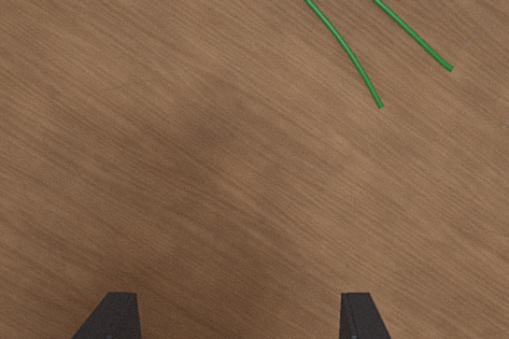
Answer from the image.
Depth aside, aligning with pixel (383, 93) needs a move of 0.091 metres to the right and 0.030 metres up.
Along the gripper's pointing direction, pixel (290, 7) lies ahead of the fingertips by 0.288 metres.
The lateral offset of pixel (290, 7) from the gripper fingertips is 0.018 metres to the right.
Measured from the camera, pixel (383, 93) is 0.375 metres away.
